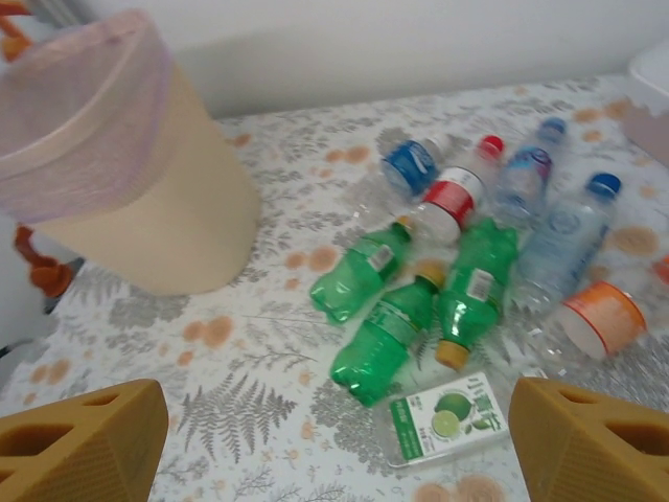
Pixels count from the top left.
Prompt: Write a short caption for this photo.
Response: Empty plastic bottles lie scattered on a leaf-patterned surface beside a lined bin.

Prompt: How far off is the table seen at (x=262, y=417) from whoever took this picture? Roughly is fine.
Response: ~18 inches

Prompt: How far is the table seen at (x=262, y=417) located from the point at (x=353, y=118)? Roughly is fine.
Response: ~19 inches

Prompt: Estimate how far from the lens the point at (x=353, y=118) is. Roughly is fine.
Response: ~28 inches

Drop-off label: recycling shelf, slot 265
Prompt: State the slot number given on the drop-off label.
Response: The drop-off label gives slot 265.

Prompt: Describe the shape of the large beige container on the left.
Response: It is a round, open-topped bucket shape.

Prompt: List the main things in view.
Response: Plastic bottles, a lined bin, a patterned tabletop, gripper fingers

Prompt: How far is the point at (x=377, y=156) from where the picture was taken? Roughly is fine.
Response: ~25 inches

